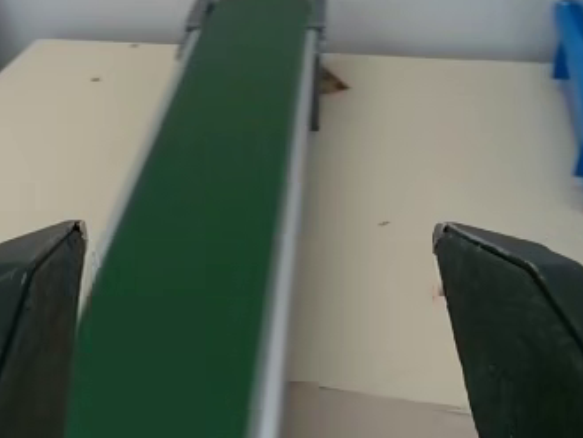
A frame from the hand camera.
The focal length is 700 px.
The depth of the spot at <195, 437> is 24 cm.
The distance from the camera to the spot at <250, 215> is 34 cm.
The distance separating the spot at <250, 215> and the spot at <195, 437> is roughly 13 cm.
The real-world distance between the spot at <468, 263> and the spot at <146, 435> is approximately 18 cm.
From the viewpoint of this photo, the spot at <355, 41> is 63 cm away.
The spot at <468, 263> has a depth from the camera of 10 cm.
